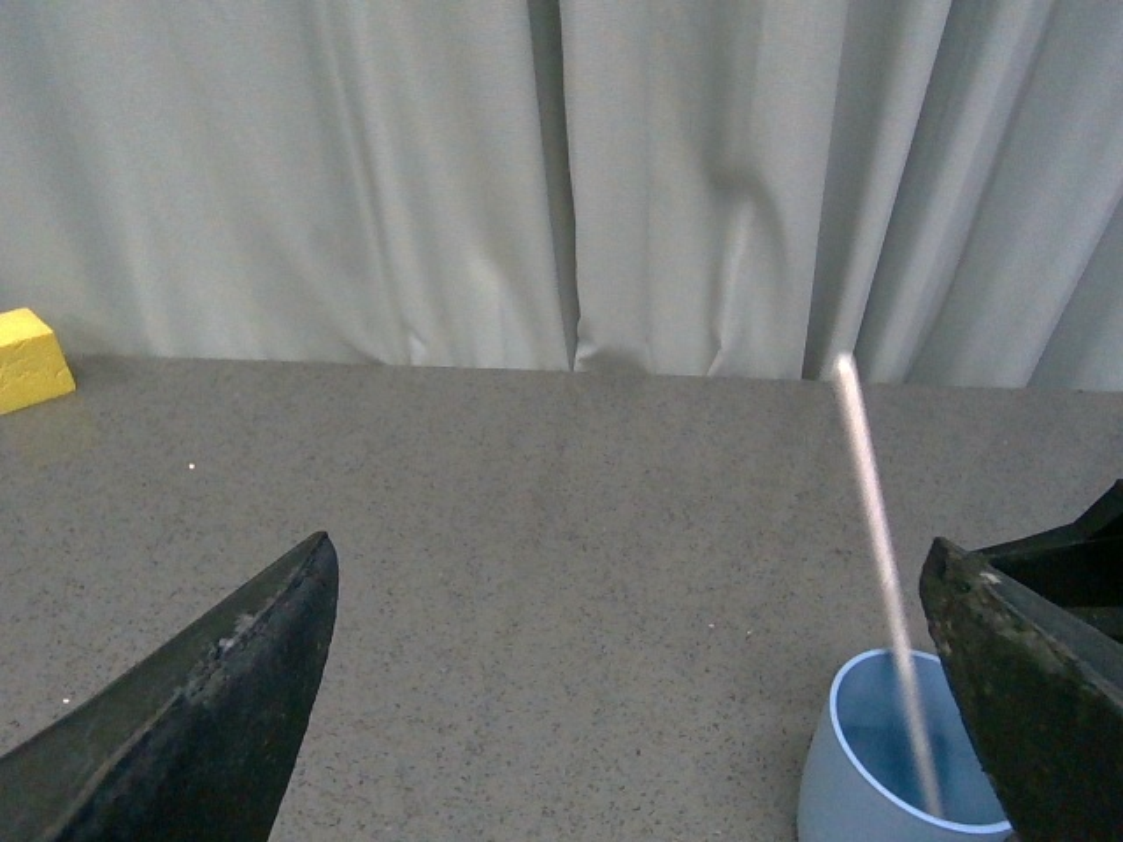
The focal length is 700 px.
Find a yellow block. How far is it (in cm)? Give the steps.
Location: (28, 358)
Edges: (38, 318), (38, 402)
Span in the image = 402 − 318 = 84 px
True span ≈ 7.3 cm
Distance from the camera = focal length × true span / span in the image = 700 × 7.3 / 84 = 60.8 cm
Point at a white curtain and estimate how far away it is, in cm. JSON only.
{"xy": [441, 174], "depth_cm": 57.4}
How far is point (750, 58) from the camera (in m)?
0.530
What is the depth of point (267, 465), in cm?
54.6
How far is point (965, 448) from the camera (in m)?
0.632
